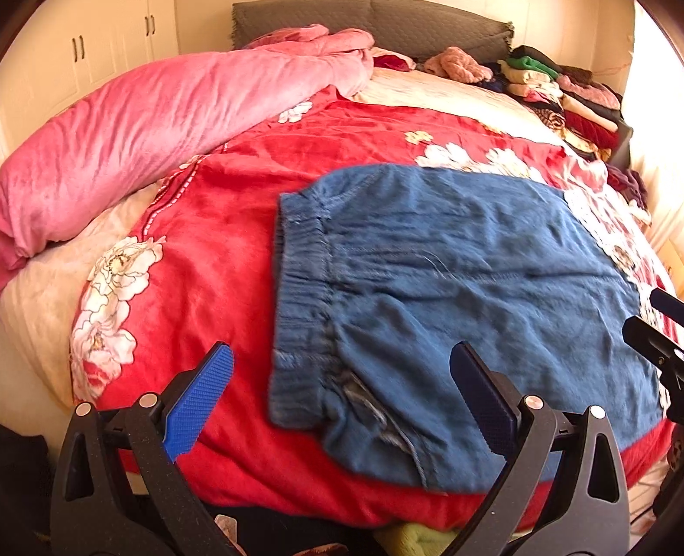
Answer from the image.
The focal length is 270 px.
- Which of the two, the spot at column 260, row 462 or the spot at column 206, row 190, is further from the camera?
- the spot at column 206, row 190
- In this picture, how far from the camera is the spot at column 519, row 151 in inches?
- 15.3 inches
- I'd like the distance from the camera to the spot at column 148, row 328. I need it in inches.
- 6.9 inches
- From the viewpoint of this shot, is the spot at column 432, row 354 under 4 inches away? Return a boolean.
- false
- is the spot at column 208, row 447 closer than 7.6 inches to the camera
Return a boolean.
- true
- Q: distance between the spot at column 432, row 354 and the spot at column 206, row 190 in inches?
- 12.2 inches
